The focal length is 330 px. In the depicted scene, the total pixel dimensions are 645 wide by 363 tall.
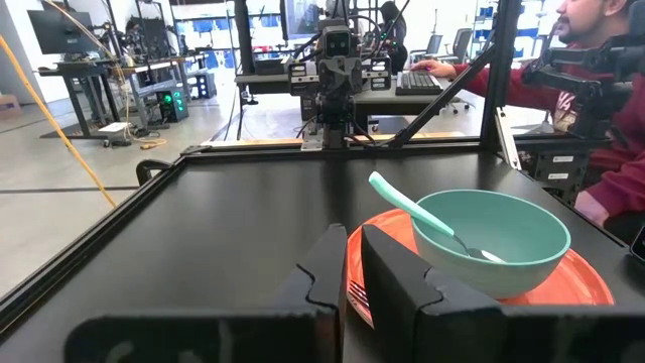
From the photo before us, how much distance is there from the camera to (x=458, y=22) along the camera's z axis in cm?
447.8

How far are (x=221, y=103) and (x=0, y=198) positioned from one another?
3.123 m

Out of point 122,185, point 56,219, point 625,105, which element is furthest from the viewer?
point 122,185

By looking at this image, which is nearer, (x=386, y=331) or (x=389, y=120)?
(x=386, y=331)

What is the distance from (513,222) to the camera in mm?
369

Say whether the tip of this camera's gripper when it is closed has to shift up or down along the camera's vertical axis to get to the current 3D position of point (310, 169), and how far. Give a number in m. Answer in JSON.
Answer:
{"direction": "up", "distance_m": 0.050}

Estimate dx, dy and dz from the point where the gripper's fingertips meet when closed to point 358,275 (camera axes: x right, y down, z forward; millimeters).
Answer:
(27, 83, 254)

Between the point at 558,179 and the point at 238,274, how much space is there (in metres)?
0.755

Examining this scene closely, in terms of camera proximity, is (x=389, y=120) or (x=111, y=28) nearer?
(x=389, y=120)

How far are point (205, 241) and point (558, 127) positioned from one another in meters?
0.855

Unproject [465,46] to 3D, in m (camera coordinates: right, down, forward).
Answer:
(1.868, -1.832, 4.327)

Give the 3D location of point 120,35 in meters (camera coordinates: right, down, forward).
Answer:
(-2.378, -1.724, 3.753)

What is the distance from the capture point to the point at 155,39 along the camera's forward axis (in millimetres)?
4145

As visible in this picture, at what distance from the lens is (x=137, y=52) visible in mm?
3997

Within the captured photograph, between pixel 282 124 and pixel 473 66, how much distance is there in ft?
9.031

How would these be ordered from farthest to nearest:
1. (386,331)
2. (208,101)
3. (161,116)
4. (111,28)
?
(208,101) > (161,116) > (111,28) > (386,331)

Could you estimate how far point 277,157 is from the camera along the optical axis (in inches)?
30.30

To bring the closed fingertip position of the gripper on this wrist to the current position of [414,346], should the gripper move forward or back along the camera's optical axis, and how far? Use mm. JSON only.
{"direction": "back", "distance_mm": 48}

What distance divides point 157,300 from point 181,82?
510.9 cm

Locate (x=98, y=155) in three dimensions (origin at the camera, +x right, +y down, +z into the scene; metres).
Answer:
(-2.451, -0.307, 3.494)

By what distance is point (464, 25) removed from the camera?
14.750ft

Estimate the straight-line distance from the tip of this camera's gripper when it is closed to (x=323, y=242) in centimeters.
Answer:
2.2

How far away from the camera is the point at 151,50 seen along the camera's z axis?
4100mm

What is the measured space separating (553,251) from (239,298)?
1.066 ft

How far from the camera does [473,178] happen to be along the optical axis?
0.612 metres

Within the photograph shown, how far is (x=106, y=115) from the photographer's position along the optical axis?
408.2cm
